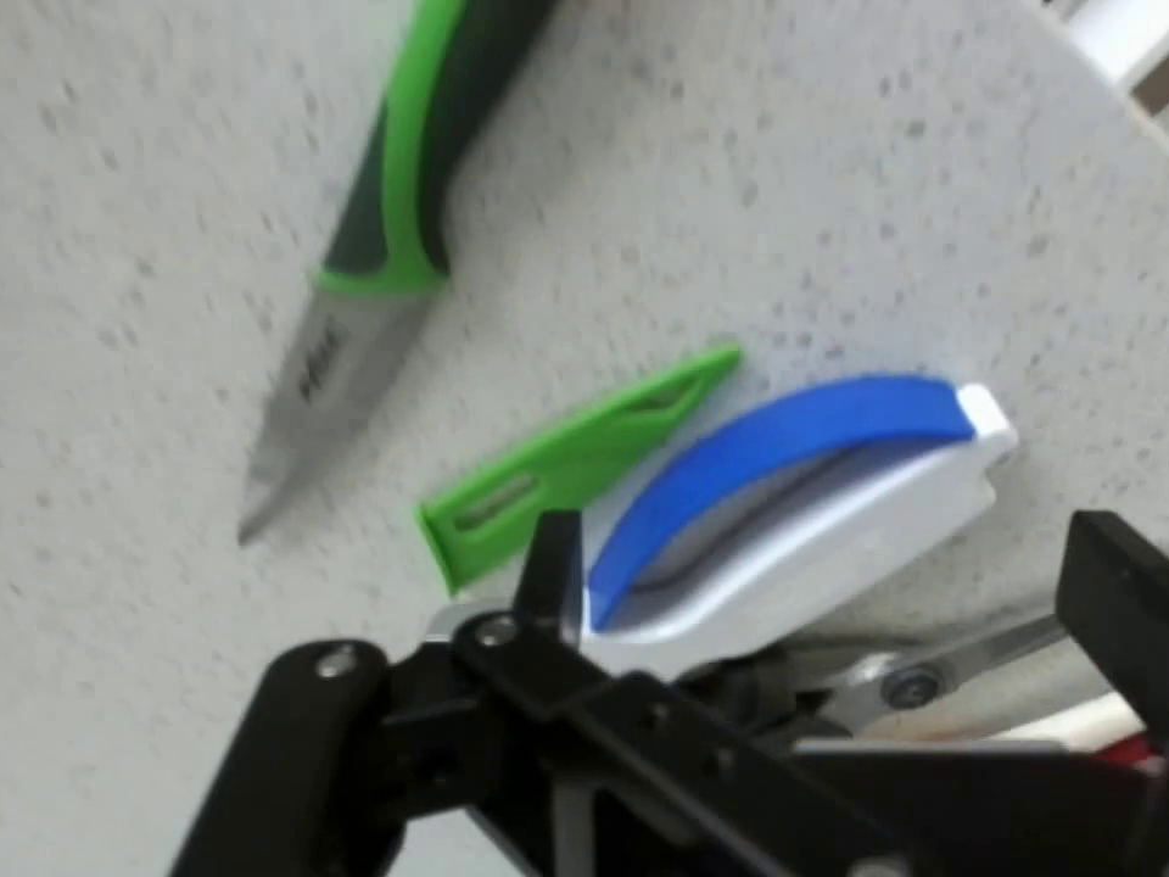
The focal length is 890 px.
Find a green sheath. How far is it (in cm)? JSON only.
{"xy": [580, 463], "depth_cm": 22.4}
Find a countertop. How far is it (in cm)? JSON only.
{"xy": [45, 682], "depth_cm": 26.2}
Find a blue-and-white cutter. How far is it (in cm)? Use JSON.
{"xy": [848, 553], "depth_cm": 22.7}
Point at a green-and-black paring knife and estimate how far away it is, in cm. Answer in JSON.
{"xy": [385, 268], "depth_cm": 18.2}
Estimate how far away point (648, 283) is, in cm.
19.9
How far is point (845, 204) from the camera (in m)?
0.190
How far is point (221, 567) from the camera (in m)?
0.242
